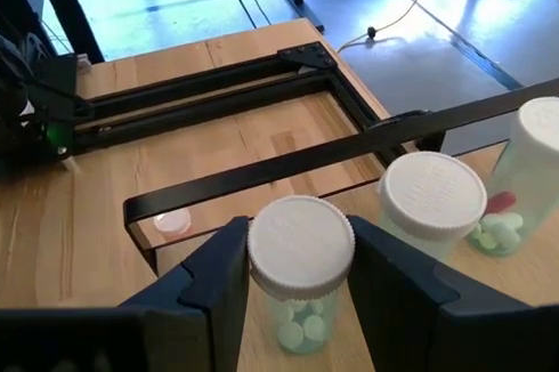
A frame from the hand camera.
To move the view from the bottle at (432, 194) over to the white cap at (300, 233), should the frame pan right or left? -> left
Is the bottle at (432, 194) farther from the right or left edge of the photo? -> left
